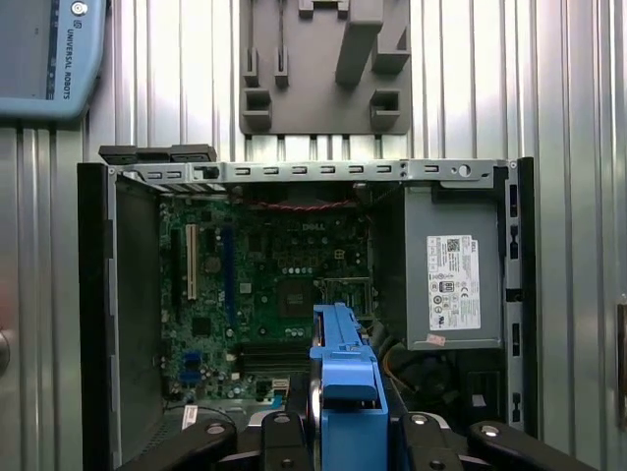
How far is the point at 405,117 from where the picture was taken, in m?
0.480m.
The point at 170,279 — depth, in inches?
17.8in.
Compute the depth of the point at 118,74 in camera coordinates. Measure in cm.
47.6cm.
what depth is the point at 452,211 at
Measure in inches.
12.6in.
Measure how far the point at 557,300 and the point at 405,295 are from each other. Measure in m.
0.284m.
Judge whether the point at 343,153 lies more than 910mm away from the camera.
No.
